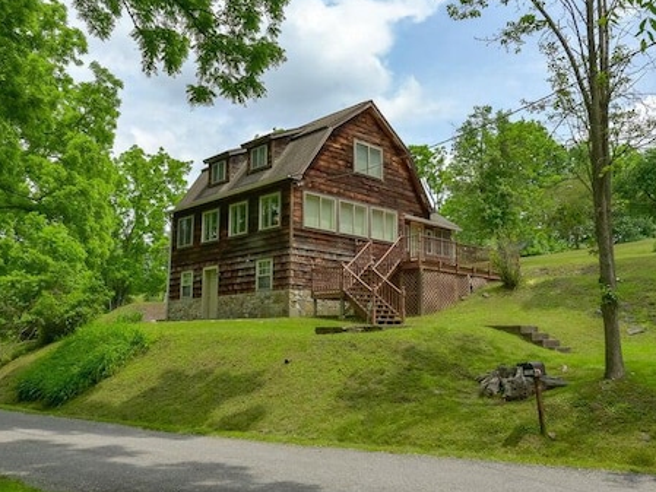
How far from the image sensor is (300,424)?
40.8ft

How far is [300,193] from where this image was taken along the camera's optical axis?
25.4m

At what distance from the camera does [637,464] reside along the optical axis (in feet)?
29.3

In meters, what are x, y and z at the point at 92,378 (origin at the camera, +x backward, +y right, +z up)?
(-18.19, -7.42, -4.18)

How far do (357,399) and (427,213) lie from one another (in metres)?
19.9

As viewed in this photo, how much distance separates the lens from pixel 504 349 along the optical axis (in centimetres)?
1538

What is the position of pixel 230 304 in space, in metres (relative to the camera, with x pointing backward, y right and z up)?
(-27.55, -4.68, -2.78)

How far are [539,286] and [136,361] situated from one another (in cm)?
1775

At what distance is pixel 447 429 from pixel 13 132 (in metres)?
13.7

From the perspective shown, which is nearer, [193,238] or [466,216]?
[193,238]

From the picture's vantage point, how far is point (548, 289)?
2570cm

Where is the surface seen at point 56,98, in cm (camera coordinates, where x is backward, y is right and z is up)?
(-2629, -1251, 680)

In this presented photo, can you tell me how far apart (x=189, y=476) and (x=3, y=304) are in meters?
21.4

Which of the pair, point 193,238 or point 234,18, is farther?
point 193,238

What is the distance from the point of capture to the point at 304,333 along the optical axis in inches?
707

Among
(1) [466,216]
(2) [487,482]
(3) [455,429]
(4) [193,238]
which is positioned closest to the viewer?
(2) [487,482]

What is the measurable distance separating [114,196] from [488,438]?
133ft

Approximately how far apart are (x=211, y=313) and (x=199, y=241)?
13.0ft

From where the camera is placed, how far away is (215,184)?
30.6 metres

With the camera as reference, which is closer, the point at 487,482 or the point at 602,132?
the point at 487,482

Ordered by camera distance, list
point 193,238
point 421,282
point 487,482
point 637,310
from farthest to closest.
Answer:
point 193,238 → point 421,282 → point 637,310 → point 487,482

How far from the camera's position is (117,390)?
55.6ft

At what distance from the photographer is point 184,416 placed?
14.1m
